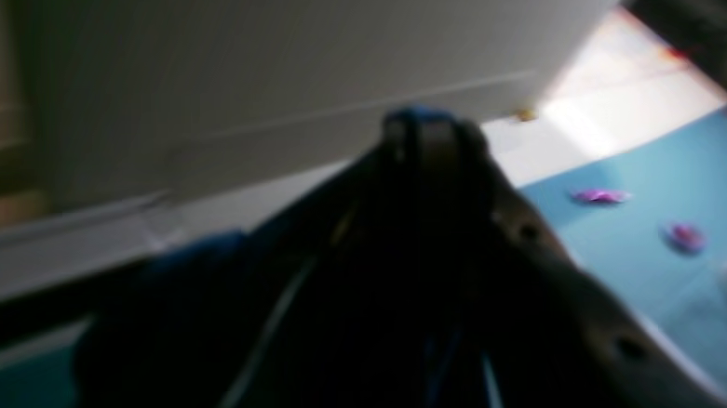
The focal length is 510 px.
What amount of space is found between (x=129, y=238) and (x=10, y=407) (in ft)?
0.538

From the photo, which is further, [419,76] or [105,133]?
[419,76]

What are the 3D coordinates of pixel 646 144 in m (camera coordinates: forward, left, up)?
(0.868, -0.520, 0.110)

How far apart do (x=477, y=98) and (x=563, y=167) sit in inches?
7.31

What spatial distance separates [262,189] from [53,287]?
0.712 ft

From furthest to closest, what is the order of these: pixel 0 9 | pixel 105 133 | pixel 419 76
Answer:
pixel 419 76, pixel 105 133, pixel 0 9

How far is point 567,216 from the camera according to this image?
694 millimetres

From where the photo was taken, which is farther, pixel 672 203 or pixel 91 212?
pixel 672 203

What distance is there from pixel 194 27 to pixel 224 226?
214 mm

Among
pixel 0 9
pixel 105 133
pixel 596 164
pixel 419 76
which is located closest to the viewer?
pixel 0 9

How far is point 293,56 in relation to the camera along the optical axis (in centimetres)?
48.9

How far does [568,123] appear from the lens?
33.29 inches

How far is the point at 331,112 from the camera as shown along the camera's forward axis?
1.901ft

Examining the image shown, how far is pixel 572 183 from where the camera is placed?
0.742 metres

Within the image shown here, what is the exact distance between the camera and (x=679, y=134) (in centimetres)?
91.8

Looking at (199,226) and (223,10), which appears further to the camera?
(199,226)

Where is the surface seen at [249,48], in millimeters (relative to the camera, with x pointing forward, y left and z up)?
(460, 98, 137)

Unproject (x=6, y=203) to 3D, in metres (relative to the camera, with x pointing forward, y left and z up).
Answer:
(0.492, 0.314, 0.001)

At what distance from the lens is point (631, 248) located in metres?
0.683

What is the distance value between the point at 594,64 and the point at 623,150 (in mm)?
272

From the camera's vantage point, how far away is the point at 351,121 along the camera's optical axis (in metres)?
0.608

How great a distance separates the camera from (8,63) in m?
0.389

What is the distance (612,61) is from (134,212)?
3.209 feet
